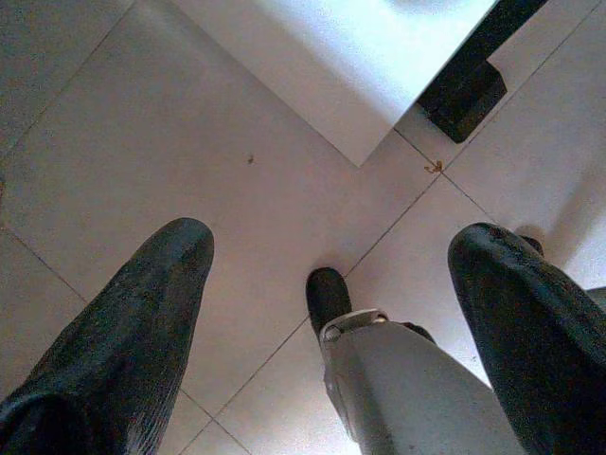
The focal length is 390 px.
- please estimate depth for the tiled floor at (238,189)
Reply in plain English.
- 63.0 cm from the camera.
- The spot at pixel (242,220) is how far from the tiled floor at (238,189)? Reply in plain English.
- About 5.1 cm apart.
- Find the distance between the spot at pixel (242,220) and the camera. Reply in plain English.
- It's roughly 63.1 cm from the lens.
- Estimate how far the spot at pixel (583,65) lies from the spot at pixel (536,255) in the physical scene. Reply in plain English.
- The distance is about 71.4 cm.
- What is the true 3D distance from the spot at pixel (516,108) to the spot at pixel (590,70)? Reply in plain English.
- About 12.9 cm, straight-line.
- How much distance separates the camera from the spot at pixel (299,373)? Reply in plain English.
- Depth: 62.6 cm.
